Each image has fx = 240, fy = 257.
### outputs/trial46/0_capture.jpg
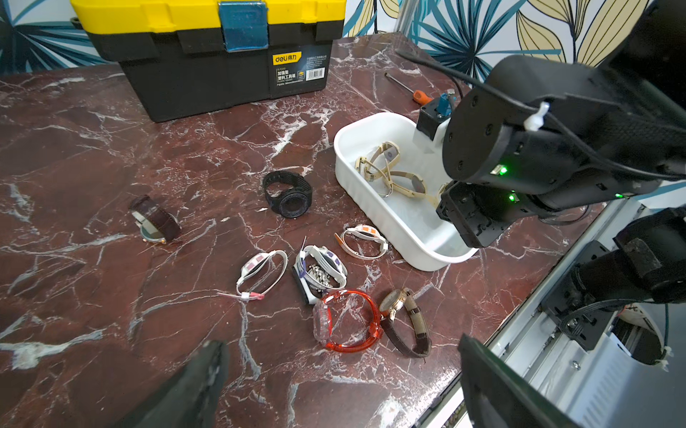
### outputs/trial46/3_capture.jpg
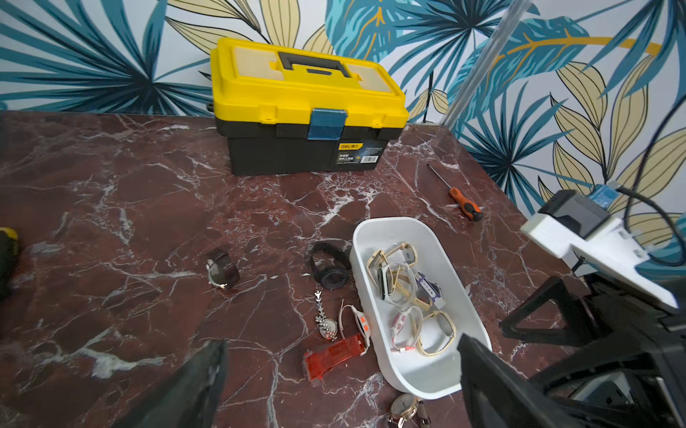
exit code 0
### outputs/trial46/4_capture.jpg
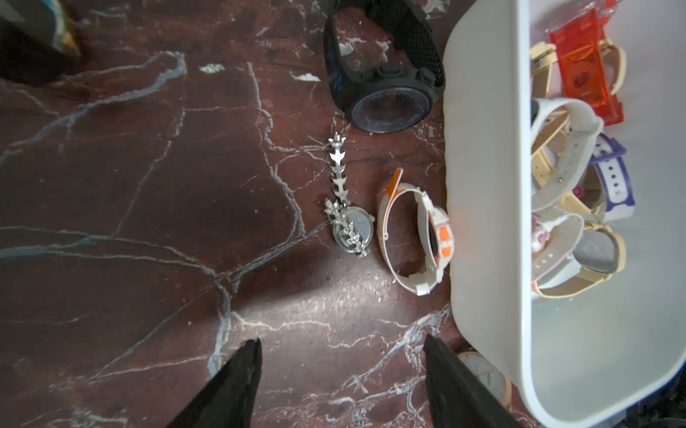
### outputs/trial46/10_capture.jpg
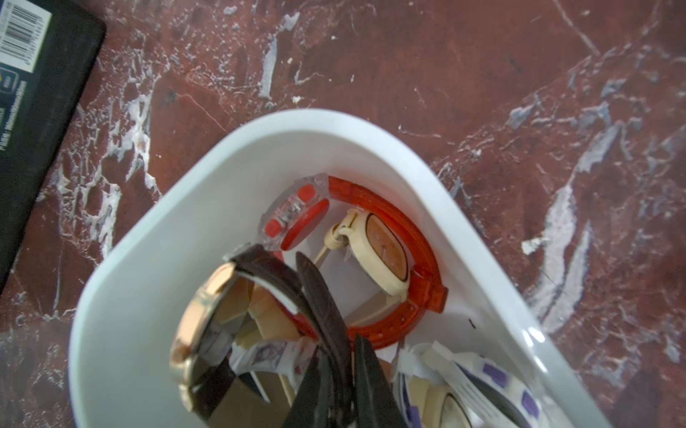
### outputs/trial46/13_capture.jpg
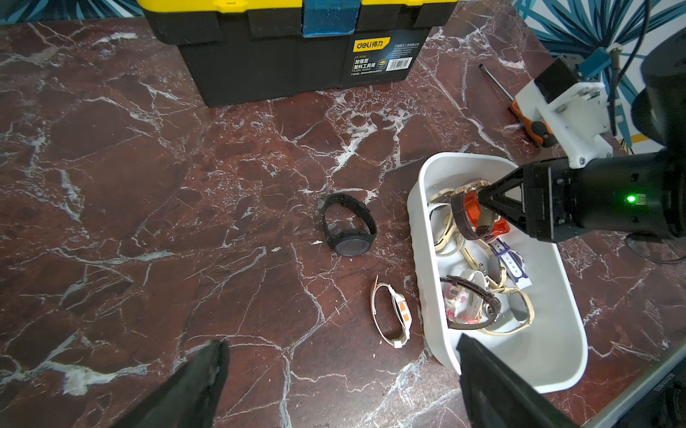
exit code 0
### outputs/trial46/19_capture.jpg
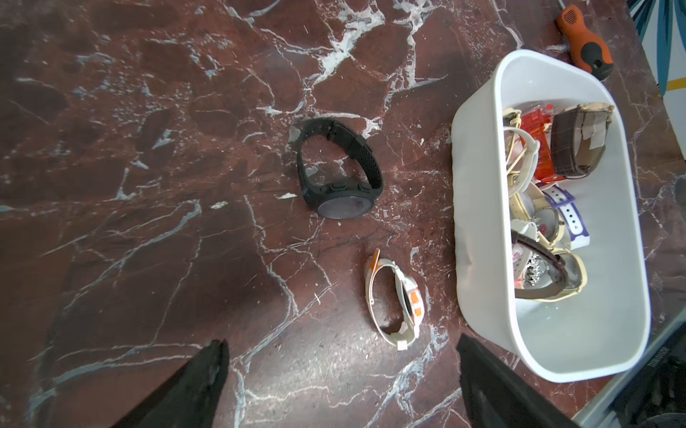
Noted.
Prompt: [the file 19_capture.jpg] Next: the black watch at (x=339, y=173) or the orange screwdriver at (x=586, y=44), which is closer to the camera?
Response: The black watch

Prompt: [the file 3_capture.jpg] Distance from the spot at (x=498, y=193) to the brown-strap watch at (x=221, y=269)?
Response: 73.4 cm

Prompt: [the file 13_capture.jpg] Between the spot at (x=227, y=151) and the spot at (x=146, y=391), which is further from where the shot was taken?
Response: The spot at (x=227, y=151)

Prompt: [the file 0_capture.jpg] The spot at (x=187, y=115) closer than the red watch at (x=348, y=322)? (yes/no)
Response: No

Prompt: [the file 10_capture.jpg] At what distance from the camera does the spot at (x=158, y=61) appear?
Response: 17.3 cm

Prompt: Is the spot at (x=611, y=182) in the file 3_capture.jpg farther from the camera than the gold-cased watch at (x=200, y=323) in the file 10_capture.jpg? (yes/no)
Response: Yes

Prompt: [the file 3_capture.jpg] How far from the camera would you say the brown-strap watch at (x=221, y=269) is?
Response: 30.3 cm

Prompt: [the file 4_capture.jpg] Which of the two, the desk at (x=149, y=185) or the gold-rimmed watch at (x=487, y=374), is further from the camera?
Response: The gold-rimmed watch

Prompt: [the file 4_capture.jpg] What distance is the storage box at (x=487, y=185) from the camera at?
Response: 12.2 cm

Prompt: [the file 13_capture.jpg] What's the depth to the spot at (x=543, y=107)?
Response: 22.2 cm

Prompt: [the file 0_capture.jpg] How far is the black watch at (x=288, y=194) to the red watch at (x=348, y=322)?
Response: 16.7 cm

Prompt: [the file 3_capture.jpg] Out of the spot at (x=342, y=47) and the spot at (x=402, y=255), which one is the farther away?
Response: The spot at (x=342, y=47)

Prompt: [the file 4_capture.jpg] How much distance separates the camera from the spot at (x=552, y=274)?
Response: 20.2 cm

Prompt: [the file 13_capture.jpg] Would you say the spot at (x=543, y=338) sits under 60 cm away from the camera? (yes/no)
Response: Yes

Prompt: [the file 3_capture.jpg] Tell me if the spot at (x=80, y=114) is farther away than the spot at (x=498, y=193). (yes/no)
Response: No

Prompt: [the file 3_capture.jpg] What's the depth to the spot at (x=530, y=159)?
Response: 68.2 cm

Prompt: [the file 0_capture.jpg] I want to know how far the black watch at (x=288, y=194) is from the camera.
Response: 31.4 cm

